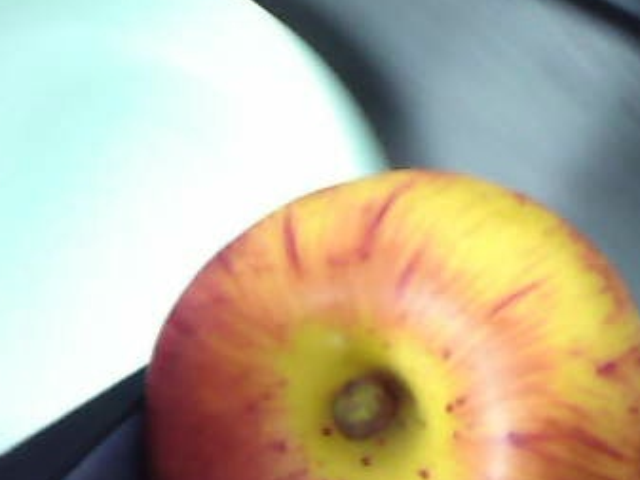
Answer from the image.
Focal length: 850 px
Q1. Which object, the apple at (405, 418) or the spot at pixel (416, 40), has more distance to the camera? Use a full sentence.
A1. Between the spot at pixel (416, 40) and the apple at (405, 418), the one that lies farther from the camera is the spot at pixel (416, 40).

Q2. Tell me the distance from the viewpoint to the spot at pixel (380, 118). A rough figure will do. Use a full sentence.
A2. From the look of it, the spot at pixel (380, 118) is 0.27 m from the camera.

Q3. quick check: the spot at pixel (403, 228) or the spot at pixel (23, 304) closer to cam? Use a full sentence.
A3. Comparing the spot at pixel (403, 228) with the spot at pixel (23, 304), the nearer to the camera is the spot at pixel (403, 228).

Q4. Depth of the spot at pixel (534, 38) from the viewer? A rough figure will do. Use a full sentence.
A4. From where the picture was taken, the spot at pixel (534, 38) is about 0.26 m away.

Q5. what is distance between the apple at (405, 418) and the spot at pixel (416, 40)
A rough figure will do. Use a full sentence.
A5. The vector from the apple at (405, 418) to the spot at pixel (416, 40) has a length of 0.19 m.

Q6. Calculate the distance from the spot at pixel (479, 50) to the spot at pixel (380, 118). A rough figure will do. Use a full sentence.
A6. The spot at pixel (380, 118) lies at a distance from the spot at pixel (479, 50) of about 0.04 m.

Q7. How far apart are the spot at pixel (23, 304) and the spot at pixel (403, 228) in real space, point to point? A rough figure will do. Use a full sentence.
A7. The spot at pixel (403, 228) lies at a distance from the spot at pixel (23, 304) of about 0.22 m.

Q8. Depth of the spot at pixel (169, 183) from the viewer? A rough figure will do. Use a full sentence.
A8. Seen from the camera, the spot at pixel (169, 183) lies at a depth of 0.29 m.

